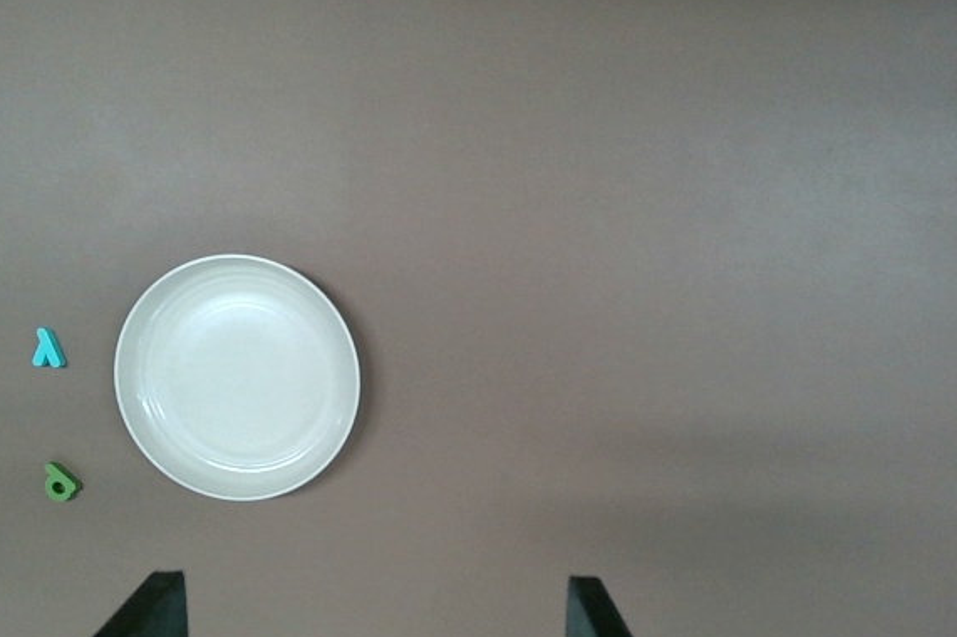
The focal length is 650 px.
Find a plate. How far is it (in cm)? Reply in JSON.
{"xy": [237, 356], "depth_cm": 53.3}
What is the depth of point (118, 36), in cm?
51.0
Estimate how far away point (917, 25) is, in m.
0.48
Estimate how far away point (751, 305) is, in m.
0.51
